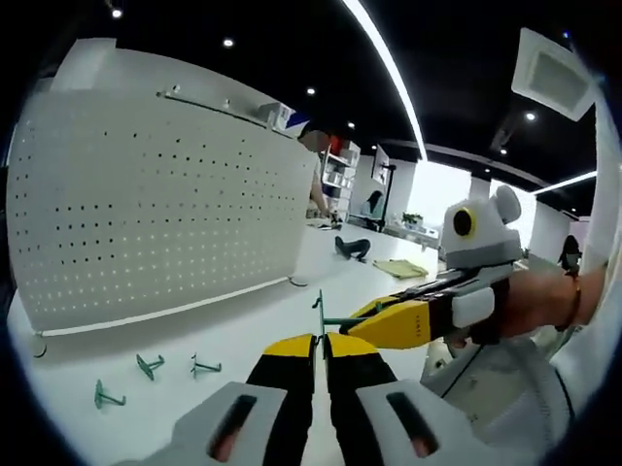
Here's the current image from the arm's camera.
Determine the distance from the yellowish cloth at (x=400, y=267) to the surface at (x=152, y=274). Report lengths in cm. Round it. Say it as you would aloud.
Ninety-one centimetres

How far away from the viewer does the surface at (x=271, y=222) sit? Report lengths in cm. Round it. Say it as you would aloud.
Forty-eight centimetres

Compute the depth of the white table at (x=254, y=320) in camera coordinates. Report lengths in cm. Round it. Say it as you would aloud.
Thirty-seven centimetres

If I'm looking through this camera, how far away is the white perforated mounting plate at (x=155, y=204)? Report lengths in cm. Round it. Say it as you would aloud.
Twenty-five centimetres

am i right that the yellowish cloth at (x=400, y=267) is further from camera than the surface at (x=378, y=105)
No

